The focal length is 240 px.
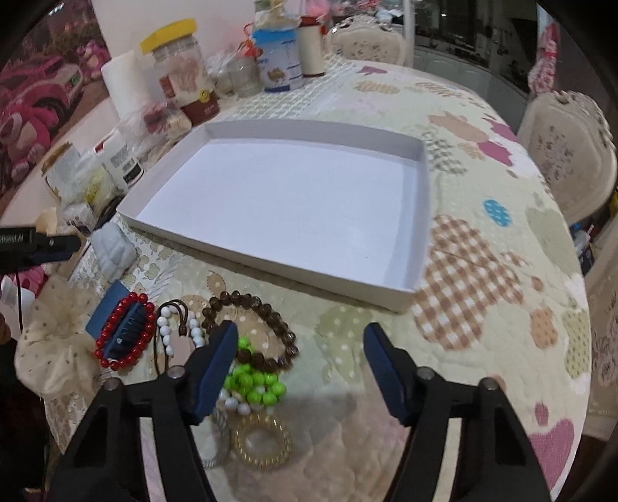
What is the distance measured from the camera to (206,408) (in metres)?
0.067

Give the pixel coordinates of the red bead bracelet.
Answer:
[124,336]

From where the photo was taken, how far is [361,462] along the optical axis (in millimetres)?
108

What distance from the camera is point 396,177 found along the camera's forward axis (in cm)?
23.4

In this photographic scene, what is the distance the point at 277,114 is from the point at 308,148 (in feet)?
0.520

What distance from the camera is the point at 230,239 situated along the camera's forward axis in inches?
8.48

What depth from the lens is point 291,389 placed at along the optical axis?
14.3cm

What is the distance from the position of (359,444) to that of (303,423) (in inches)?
1.59

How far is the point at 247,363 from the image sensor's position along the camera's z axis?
0.146 m

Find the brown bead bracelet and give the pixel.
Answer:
(270, 321)

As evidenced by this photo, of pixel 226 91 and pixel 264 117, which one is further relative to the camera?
pixel 226 91

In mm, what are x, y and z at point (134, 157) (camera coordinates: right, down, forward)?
(-267, -174, 290)

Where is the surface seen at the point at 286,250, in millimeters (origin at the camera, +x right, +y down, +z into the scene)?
(-10, -12, 200)

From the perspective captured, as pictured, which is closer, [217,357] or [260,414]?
[217,357]

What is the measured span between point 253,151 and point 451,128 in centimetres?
34.2

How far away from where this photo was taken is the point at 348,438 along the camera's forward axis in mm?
120

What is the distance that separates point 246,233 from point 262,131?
0.610ft

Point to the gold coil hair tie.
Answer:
[263,436]

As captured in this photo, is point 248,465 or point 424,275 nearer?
point 248,465

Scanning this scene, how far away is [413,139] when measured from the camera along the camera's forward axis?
229 millimetres
